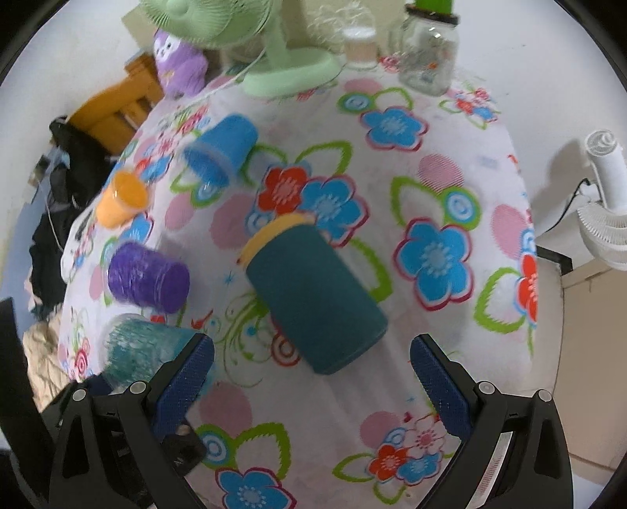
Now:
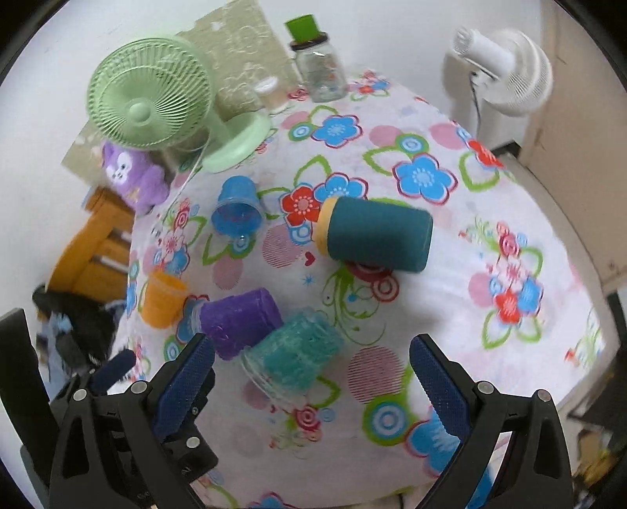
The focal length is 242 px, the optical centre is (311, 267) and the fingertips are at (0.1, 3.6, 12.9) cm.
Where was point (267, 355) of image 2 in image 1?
[118, 345]
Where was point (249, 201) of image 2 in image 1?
[220, 156]
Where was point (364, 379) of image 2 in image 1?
[210, 407]
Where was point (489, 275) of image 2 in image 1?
[399, 423]
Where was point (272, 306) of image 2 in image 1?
[179, 284]
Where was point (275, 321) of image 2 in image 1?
[168, 303]
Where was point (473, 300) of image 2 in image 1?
[359, 433]
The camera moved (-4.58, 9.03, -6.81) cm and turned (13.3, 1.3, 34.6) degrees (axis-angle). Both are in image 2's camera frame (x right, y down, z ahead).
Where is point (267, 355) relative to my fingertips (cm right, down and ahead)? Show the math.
Same point in image 1: (118, 345)
Lens distortion: too large to triangulate
Depth ≈ 19.1 cm
Right of the camera ≈ -3.7 cm
Down from the camera ≈ 7.3 cm
Offset = (right, down, depth) - fingertips = (-3.7, 7.3, 19.1) - (0.1, 3.6, 12.9) = (-3.8, 3.7, 6.2) cm
Between the fingers? no
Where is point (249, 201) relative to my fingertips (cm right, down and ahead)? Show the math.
Same point in image 1: (220, 156)
Lens distortion: large, but it mostly cancels out here
Corrected for the turn = (220, 156) rotated by (-13.3, -1.3, -34.6) degrees = (189, 283)
Disparity in y = 283 - 201 = 82 px
Pixels from centre = 283 - 267 = 16 px
Depth = (focal length × move down - pixels from centre × move ahead) / disparity = (242 × 9.03 - 16 × (-6.81)) / 82 = (2185.26 - (-108.96)) / 82 = 2294.22 / 82 = 28.0 cm
Right of the camera ≈ -7.6 cm
Down from the camera ≈ -8.2 cm
Offset = (right, down, depth) - fingertips = (-7.6, -8.2, 28.0) - (0.1, 3.6, 12.9) = (-7.7, -11.8, 15.1) cm
Between the fingers? no
